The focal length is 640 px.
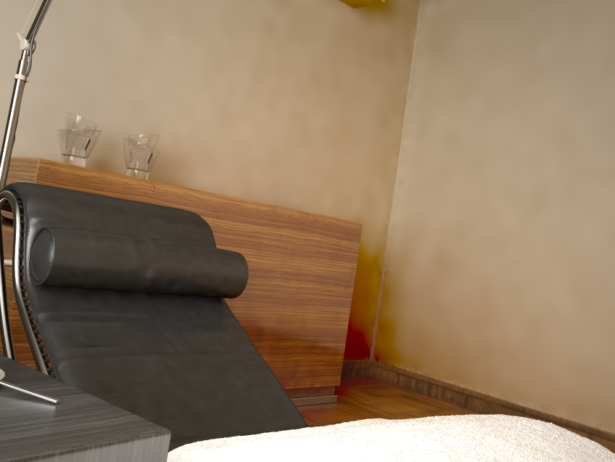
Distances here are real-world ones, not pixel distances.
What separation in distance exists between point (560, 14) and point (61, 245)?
10.2ft

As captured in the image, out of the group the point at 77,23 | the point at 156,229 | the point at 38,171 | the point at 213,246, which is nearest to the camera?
the point at 156,229

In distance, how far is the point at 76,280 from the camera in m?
1.43

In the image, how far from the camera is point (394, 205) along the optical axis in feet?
13.5

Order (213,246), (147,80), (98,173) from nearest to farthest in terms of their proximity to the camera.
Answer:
(213,246), (98,173), (147,80)

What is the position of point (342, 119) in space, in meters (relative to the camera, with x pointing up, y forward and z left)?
(0.66, 3.74, -0.21)

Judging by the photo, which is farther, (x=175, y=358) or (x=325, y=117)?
(x=325, y=117)

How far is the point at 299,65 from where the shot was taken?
346 cm

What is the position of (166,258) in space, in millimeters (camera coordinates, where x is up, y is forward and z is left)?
(-66, 1574, 346)

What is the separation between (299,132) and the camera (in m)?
3.50

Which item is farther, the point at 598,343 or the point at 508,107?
the point at 508,107

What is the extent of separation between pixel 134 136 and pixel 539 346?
90.2 inches

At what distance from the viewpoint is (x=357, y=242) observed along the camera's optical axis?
10.7ft

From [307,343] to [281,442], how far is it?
7.19ft

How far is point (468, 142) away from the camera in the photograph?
380 cm

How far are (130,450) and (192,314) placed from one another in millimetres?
977

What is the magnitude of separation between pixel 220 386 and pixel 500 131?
2695 mm

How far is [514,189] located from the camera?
3567 mm

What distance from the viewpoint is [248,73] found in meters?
3.21

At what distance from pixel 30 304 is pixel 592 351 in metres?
2.71

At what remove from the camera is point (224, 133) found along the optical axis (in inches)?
124

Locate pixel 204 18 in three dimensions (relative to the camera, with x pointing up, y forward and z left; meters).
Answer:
(1.01, 2.99, 0.49)

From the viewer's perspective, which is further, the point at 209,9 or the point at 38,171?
the point at 209,9
